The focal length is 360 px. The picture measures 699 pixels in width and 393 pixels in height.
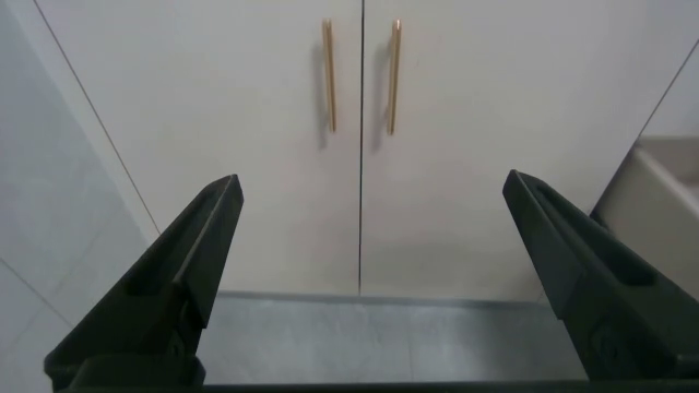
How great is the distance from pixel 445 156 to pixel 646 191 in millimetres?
282

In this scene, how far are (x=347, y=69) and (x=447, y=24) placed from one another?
0.418ft

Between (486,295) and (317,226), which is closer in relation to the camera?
(317,226)

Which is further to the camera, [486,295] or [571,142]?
[486,295]

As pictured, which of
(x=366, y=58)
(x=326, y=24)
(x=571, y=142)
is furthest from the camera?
(x=571, y=142)

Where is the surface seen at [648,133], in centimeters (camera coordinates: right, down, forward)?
(42.0, -9.9, 47.4)

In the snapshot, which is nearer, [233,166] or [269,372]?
[233,166]

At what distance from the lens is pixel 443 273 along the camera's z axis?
71.2 cm

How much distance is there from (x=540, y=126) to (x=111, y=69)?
0.59 metres

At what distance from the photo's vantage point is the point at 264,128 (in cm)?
50.8

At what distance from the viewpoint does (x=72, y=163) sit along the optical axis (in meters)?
0.52

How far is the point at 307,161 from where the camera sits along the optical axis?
54.4cm

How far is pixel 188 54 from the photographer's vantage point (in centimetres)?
44.0

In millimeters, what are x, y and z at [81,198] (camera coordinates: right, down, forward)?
(-415, -10, 542)

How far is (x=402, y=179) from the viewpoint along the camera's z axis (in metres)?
0.56

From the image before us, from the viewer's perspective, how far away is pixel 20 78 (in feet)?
1.44

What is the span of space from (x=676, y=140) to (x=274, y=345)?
832mm

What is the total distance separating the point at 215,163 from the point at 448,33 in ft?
1.26

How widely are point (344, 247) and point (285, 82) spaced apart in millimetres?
335

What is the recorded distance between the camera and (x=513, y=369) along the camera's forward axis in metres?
0.78

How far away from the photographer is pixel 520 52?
1.354 ft

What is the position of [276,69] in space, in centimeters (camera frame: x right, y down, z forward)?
(-8.9, -17.3, 44.7)

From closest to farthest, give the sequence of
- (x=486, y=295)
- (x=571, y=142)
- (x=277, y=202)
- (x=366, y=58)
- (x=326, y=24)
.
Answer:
(x=326, y=24) < (x=366, y=58) < (x=571, y=142) < (x=277, y=202) < (x=486, y=295)
